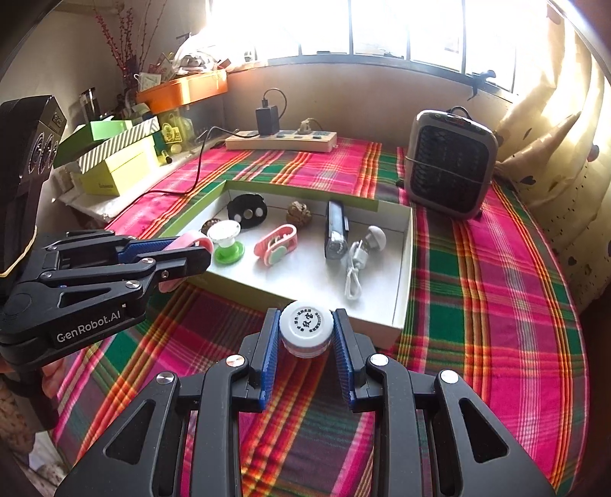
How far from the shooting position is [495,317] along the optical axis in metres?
0.168

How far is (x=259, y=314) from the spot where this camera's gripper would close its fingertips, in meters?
0.076

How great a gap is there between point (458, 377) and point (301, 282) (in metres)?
0.163

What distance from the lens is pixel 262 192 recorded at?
0.292 m

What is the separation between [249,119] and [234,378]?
0.735 m

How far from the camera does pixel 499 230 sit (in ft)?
0.850

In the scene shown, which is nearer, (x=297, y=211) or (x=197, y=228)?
(x=297, y=211)

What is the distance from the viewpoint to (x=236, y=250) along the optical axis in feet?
0.782

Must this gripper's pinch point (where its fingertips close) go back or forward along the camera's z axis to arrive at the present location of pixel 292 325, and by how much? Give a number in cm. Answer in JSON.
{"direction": "back", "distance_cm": 1.8}

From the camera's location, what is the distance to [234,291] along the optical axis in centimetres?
18.5

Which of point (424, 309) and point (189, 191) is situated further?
point (189, 191)

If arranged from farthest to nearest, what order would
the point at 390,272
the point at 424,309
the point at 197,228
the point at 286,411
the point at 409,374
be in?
the point at 197,228 → the point at 390,272 → the point at 424,309 → the point at 286,411 → the point at 409,374

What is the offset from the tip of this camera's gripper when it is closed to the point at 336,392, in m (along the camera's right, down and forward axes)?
(0.022, 0.058, 0.016)

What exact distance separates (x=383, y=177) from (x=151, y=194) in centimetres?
42.9

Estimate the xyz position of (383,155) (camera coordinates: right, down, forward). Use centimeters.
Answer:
(16.6, -21.3, 44.0)

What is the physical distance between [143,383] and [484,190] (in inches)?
16.44

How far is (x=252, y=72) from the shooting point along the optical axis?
0.517 metres

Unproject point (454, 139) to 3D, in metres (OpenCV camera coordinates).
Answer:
(0.179, -0.139, 0.213)

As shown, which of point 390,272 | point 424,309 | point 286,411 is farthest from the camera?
point 390,272

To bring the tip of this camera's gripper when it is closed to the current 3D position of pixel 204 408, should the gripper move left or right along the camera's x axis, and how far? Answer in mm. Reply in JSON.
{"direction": "left", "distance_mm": 30}

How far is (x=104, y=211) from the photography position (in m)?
0.366

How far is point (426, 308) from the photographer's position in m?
0.186

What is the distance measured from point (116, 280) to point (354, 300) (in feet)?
0.576

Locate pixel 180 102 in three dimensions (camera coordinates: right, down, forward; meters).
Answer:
(-0.313, -0.391, 0.443)

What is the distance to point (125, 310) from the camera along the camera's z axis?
0.082 m

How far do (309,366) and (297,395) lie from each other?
0.025 m

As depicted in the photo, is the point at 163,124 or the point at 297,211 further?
the point at 163,124
